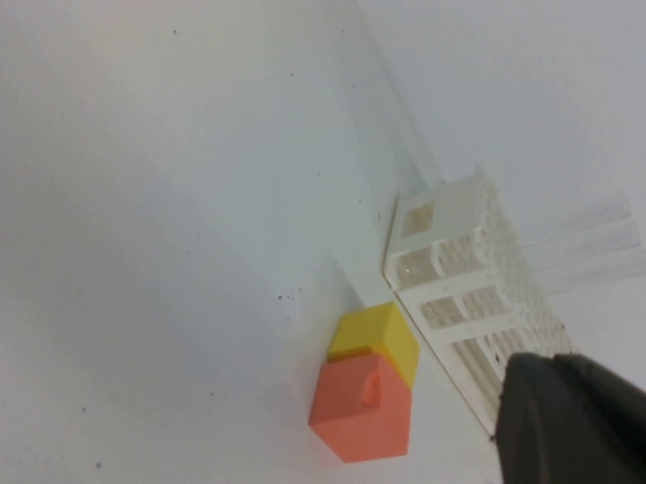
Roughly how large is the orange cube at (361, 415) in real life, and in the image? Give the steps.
Actual size ≈ 4.7 cm
Edges: (353, 357), (367, 458)
Size in the image = √((367 - 353)² + (458 - 357)²) = 102 px
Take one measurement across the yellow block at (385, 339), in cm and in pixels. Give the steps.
Actual size ≈ 4.6 cm
Edges: (338, 324), (418, 350)
Size in the image = √((418 - 338)² + (350 - 324)²) = 84 px
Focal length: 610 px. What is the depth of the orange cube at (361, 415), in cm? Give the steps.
Depth = focal length · actual size / size in the image = 610 · 4.7 / 102 = 28.1 cm
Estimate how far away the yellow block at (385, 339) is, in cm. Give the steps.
Depth = focal length · actual size / size in the image = 610 · 4.6 / 84 = 33.4 cm
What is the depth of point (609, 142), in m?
0.598
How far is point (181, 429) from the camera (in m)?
0.218
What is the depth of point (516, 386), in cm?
10.9
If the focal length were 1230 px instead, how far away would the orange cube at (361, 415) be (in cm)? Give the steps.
Depth = focal length · actual size / size in the image = 1230 · 4.7 / 102 = 56.7 cm
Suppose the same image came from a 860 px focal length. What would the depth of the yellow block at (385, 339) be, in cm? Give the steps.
Depth = focal length · actual size / size in the image = 860 · 4.6 / 84 = 47.1 cm
